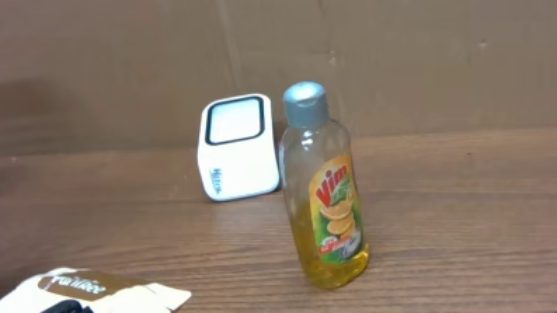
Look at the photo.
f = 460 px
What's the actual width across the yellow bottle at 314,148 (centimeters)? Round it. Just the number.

6

